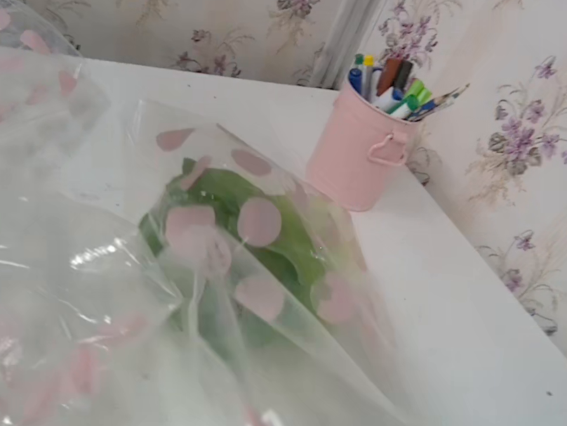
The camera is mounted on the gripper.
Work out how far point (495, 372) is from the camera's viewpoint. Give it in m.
0.435 m
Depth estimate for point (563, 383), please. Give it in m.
0.462 m
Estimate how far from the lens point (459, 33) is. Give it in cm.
61.6 cm
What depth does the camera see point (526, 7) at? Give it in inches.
21.4 in
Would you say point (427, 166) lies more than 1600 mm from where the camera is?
no
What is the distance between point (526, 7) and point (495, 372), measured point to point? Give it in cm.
38.9 cm
